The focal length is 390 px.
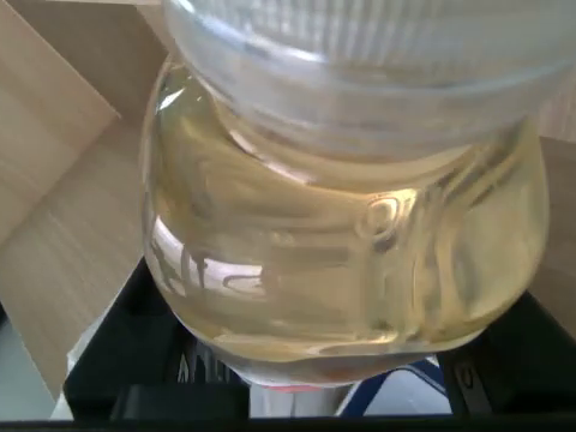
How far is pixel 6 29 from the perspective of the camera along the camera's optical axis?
508 millimetres

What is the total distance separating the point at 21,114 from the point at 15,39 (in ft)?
0.342

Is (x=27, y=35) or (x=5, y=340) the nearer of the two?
(x=27, y=35)

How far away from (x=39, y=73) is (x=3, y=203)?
208mm

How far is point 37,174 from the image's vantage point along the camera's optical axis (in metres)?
0.608

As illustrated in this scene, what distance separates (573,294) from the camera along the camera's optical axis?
0.925 ft

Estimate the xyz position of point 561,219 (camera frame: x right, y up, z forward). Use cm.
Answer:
(21.1, -0.2, 31.3)

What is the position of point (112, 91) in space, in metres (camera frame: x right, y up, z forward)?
(-0.286, 0.201, 0.620)

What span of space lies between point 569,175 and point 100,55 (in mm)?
615

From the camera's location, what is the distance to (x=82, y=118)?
621 mm

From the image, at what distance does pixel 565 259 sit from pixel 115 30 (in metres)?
0.634

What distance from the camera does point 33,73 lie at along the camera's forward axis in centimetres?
54.9

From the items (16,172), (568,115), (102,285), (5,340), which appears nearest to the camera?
(568,115)

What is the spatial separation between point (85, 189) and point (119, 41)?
23.6 centimetres

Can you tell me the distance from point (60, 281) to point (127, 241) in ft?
0.349

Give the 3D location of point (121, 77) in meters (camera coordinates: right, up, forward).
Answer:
(-0.270, 0.225, 0.621)

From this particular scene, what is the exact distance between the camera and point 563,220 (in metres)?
0.311

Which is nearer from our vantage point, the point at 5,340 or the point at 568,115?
the point at 568,115

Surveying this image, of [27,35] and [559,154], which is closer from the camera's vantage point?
[559,154]

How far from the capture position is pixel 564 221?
1.018 feet

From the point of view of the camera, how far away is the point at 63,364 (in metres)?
0.413

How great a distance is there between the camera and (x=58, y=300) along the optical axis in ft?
1.551

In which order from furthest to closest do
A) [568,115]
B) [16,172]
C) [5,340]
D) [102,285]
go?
[5,340]
[16,172]
[102,285]
[568,115]
